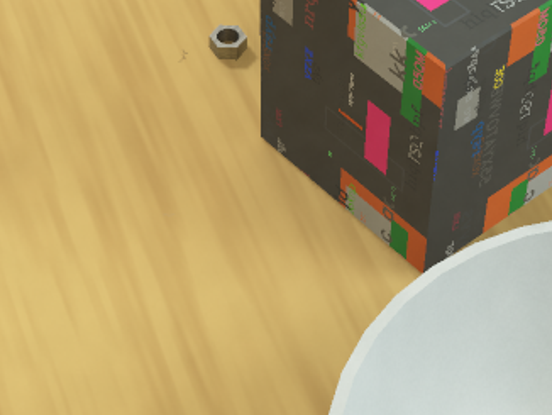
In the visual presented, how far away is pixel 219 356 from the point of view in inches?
17.90

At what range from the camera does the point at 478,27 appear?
42.6 centimetres

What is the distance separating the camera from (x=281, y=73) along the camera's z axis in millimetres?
479

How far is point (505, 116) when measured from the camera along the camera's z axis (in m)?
0.451

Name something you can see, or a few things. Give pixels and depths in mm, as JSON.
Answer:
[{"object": "nut", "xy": [231, 36], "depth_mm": 532}, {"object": "box", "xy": [485, 36], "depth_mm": 424}]

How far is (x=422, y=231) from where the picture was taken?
46.2 centimetres

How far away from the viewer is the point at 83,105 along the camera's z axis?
51.5 cm
